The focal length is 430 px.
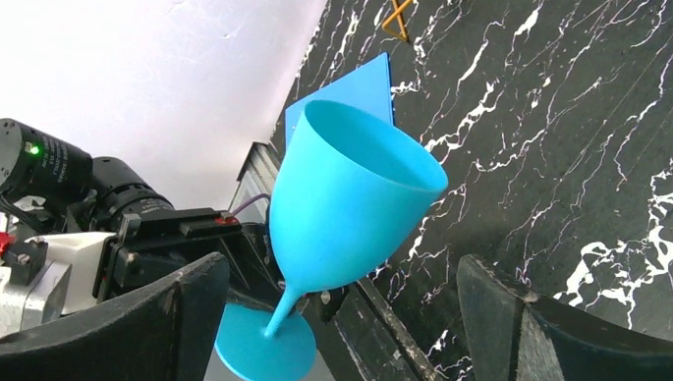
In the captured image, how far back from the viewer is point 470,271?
0.126m

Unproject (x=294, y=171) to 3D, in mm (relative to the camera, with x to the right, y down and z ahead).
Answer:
(-20, -9, 214)

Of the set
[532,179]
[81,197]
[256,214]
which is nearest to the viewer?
[81,197]

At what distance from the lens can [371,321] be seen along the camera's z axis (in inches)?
21.18

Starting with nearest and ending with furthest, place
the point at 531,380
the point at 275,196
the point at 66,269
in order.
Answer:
the point at 531,380 → the point at 275,196 → the point at 66,269

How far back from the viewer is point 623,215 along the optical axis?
325mm

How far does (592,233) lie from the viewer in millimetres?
341

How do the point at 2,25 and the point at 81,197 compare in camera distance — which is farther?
the point at 2,25

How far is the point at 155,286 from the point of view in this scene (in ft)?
0.365

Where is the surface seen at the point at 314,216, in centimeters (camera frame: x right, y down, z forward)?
(-1.0, 1.3, 20.8)

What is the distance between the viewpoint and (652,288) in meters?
0.301

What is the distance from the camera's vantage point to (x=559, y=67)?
38.5 centimetres

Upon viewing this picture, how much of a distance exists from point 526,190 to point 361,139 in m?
0.217

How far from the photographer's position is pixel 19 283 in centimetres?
23.7

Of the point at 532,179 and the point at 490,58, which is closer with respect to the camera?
the point at 532,179

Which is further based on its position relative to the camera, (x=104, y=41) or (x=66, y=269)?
(x=104, y=41)

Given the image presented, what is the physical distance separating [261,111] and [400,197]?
2.151 feet

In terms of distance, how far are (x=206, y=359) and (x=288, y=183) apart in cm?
10.8

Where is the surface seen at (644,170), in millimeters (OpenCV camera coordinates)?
(242, -16, 318)

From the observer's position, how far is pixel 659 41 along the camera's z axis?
323mm

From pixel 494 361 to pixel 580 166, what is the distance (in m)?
0.314

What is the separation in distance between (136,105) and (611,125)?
672 mm

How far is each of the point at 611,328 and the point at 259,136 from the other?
79.9 cm
